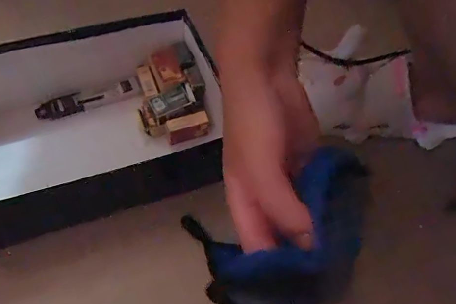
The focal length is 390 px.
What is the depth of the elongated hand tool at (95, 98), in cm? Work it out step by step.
Edges: (35, 114), (140, 86)
Actual span across the view ≈ 13.5 cm
Span in the image = sqrt((140 - 35)^2 + (114 - 86)^2) = 109 px
Distance from the camera = focal length * actual span / span in the image = 390 * 13.5 / 109 = 48.3 cm
